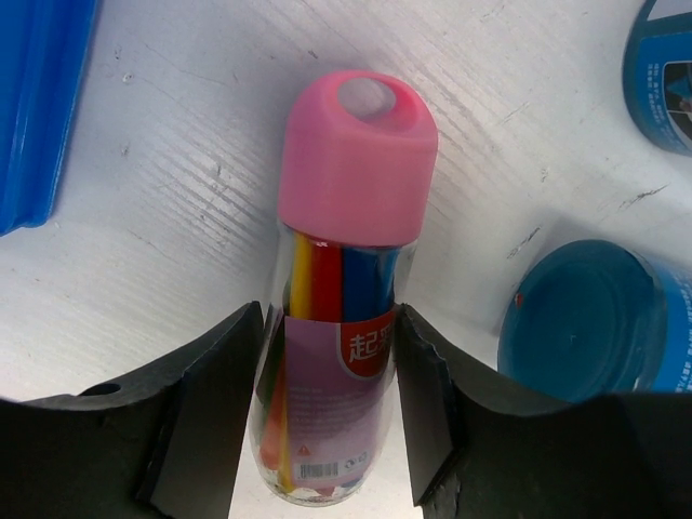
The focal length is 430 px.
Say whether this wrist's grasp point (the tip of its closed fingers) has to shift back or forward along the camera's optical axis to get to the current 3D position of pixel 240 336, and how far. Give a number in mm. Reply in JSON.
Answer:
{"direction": "back", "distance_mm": 34}

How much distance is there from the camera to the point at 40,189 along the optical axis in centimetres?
13.2

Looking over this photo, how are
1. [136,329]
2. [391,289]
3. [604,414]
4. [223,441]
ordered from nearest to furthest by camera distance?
[604,414]
[223,441]
[391,289]
[136,329]

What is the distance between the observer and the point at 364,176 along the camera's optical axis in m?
0.110

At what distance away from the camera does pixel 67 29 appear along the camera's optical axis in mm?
112

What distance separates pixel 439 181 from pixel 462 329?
0.061 meters

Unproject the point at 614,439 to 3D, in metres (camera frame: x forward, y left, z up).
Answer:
(0.033, -0.021, -0.014)

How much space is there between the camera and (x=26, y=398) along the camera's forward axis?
177mm

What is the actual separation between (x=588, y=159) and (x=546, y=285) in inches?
1.78

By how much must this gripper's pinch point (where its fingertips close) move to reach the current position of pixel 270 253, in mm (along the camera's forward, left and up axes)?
(4, 21, 21)

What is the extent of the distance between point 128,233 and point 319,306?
7.9cm

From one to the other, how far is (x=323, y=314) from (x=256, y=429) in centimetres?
5.0

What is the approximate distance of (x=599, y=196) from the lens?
0.147 meters

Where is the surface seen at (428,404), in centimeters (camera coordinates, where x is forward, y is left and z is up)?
(8.5, -1.7, -2.8)

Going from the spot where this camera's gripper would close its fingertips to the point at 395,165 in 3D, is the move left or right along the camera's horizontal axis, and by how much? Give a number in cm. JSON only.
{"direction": "right", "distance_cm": 1.9}

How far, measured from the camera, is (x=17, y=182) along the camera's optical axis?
122mm

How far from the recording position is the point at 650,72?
120 millimetres

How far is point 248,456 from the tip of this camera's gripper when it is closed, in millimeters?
91

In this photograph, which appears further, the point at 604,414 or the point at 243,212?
the point at 243,212

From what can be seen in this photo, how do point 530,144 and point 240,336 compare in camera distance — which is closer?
point 240,336

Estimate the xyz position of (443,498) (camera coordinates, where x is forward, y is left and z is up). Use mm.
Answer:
(73, -17, -41)

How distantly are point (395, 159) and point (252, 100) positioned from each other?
0.172ft

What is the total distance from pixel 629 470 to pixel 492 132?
124 millimetres

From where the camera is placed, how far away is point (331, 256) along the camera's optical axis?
116 mm

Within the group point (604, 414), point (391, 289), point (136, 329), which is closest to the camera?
point (604, 414)

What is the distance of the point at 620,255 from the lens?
11.9cm
